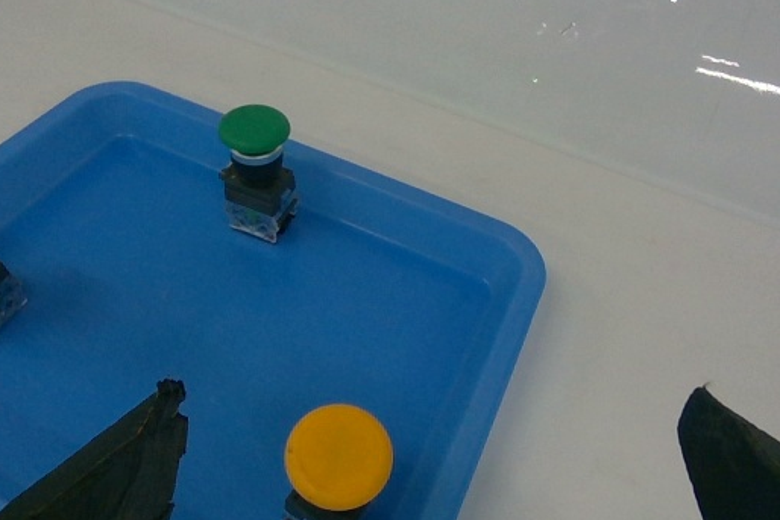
> How far forward is the yellow button at 339,446, measured from the fingertips along where the gripper points (inches)? A rough figure will do. Just the number.
3
> Quick check: fingertips to the shallow blue tray at 392,302, along the approach axis, how far (inches)? A rough figure will do. Just the number.
9
> How far should the hand move laterally to line up with the yellow button at 339,446 (inches)? A rough figure will do.
1 to the left
> up or down in the cam view to aim at the yellow button at 339,446
down
